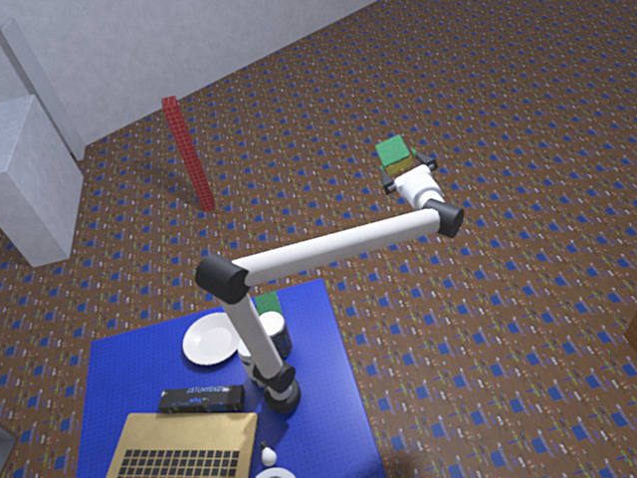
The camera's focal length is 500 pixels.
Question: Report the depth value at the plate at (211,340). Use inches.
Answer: 52.5 inches

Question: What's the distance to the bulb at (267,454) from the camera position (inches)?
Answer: 42.1 inches

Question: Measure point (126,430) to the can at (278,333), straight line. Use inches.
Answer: 16.2 inches

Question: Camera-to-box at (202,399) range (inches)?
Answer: 46.4 inches

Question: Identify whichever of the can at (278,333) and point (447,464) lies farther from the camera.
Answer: point (447,464)

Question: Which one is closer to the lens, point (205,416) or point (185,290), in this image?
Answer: point (205,416)

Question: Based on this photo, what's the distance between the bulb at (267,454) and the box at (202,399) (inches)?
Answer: 8.4 inches

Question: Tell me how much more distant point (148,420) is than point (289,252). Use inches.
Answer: 12.1 inches

